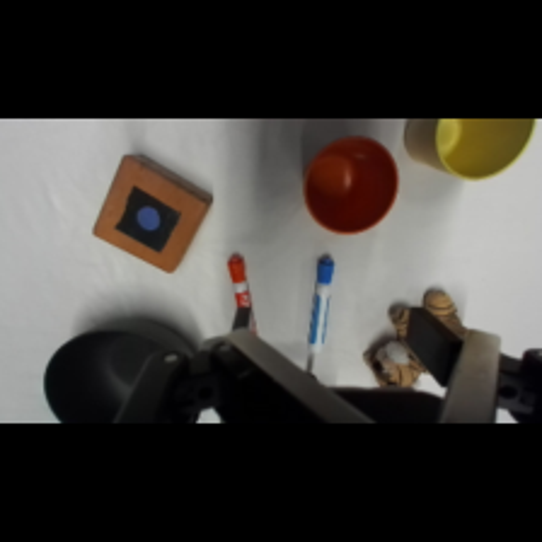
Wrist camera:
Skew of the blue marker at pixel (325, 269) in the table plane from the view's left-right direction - 88°
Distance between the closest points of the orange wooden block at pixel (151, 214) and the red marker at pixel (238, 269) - 5 centimetres
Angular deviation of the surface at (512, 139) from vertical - 13°
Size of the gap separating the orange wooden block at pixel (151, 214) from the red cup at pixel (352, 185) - 9 centimetres
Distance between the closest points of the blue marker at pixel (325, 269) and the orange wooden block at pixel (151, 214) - 14 centimetres
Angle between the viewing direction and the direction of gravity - 19°
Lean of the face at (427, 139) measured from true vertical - 6°
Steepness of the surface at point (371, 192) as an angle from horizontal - 76°
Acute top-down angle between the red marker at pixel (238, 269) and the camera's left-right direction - 80°
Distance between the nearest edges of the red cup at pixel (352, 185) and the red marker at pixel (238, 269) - 10 centimetres
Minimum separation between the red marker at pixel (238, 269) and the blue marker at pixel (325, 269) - 7 centimetres
